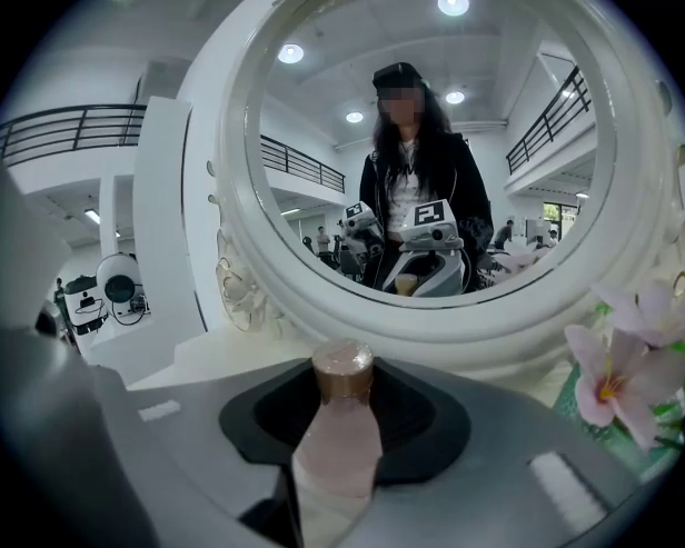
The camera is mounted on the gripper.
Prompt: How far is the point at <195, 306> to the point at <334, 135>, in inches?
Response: 227.1 inches

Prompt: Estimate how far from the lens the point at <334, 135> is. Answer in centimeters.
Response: 432.4 centimeters

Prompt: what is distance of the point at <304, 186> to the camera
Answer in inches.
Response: 168.6 inches

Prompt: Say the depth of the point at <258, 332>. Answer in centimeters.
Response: 23.7 centimeters

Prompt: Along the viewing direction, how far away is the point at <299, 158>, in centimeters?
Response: 393.3 centimeters

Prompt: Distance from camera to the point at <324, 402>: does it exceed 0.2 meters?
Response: No

